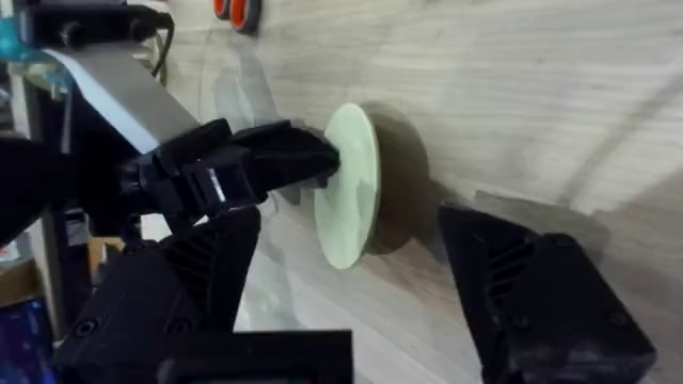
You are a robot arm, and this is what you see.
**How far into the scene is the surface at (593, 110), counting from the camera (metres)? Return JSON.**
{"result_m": 0.178}

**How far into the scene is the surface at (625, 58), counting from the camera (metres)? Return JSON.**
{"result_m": 0.167}

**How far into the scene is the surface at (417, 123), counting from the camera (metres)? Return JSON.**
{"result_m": 0.251}

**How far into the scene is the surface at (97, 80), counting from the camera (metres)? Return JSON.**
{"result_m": 0.288}

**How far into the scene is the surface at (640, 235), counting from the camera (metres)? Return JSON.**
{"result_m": 0.170}

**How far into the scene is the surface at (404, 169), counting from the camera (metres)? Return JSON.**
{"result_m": 0.262}

